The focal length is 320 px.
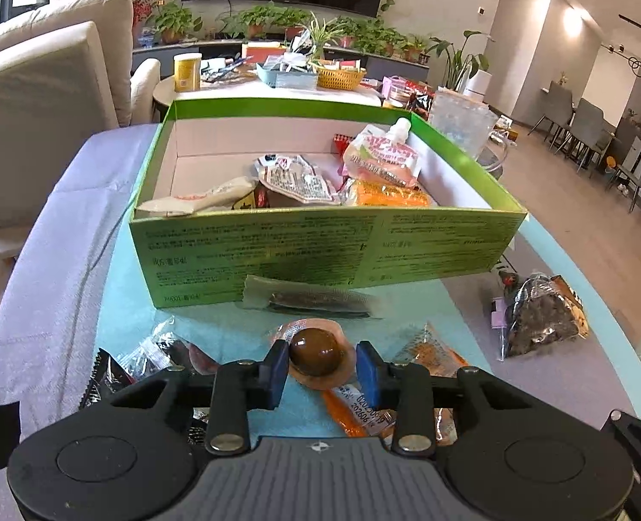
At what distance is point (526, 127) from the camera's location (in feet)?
11.534

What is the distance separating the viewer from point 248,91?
0.857m

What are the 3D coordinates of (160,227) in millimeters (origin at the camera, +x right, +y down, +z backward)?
(-79, -17, -145)

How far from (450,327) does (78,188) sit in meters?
0.371

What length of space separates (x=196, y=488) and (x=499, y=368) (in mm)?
213

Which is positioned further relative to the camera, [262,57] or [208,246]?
[262,57]

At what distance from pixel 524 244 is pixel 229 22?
2.505 metres

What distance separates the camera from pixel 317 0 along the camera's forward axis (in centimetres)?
193.1

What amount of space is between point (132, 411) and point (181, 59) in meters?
1.007

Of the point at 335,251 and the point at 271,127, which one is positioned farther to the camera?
the point at 271,127

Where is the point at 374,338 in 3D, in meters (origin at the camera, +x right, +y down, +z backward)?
(0.034, 0.049, -0.196)

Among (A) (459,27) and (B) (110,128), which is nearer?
(B) (110,128)

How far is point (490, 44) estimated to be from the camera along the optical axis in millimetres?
2699

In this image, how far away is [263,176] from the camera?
9.44 inches

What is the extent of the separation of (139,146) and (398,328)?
0.356m

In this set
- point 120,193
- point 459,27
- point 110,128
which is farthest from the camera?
point 459,27

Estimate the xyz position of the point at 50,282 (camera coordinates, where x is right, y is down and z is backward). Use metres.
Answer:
(-0.203, 0.014, -0.177)

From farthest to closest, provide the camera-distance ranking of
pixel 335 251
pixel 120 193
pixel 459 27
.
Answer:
pixel 459 27 → pixel 120 193 → pixel 335 251

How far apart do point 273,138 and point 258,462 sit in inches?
13.26

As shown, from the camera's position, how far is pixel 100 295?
0.594 feet

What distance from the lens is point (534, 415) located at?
0.058 m

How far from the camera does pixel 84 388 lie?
13.4 centimetres

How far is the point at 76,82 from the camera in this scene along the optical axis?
0.349m
